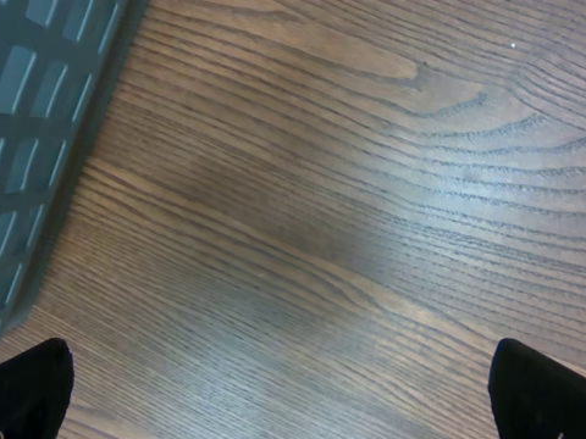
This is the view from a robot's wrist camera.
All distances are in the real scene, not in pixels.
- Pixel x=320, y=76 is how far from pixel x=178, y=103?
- Roughly 3.4 inches.
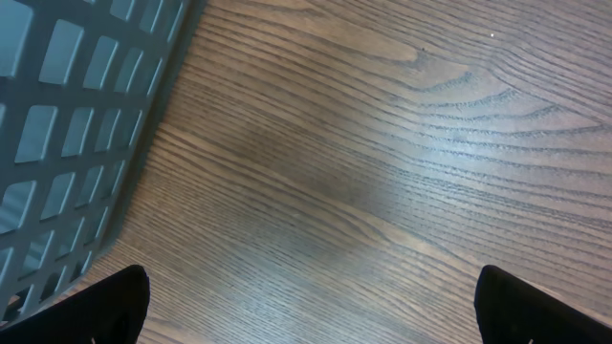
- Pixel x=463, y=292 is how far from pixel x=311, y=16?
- Roughly 9.3 inches.
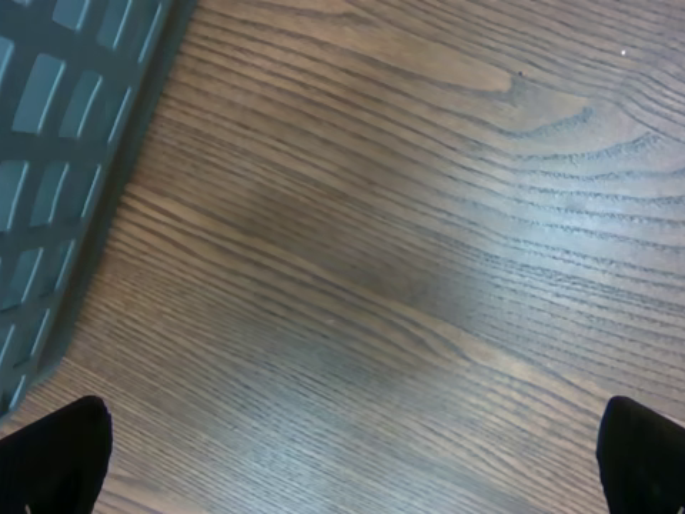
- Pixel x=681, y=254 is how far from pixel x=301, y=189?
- Roughly 7.4 inches.
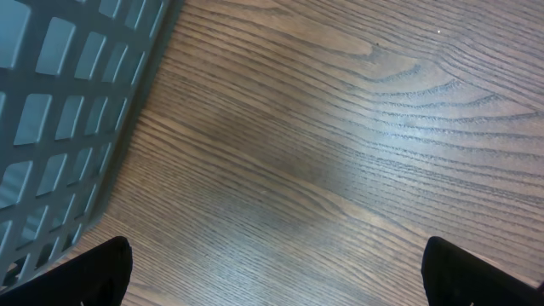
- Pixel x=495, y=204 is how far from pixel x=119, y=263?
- Roughly 10.6 inches.
